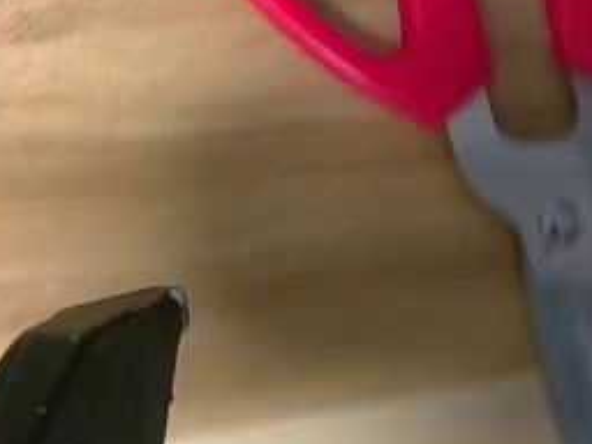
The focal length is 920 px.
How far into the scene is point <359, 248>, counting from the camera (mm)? about 135 millimeters
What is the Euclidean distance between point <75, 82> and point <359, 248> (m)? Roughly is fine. about 0.05 meters
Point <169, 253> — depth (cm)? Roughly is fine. about 13 centimeters
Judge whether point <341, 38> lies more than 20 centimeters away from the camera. nope
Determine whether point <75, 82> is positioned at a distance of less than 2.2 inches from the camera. nope
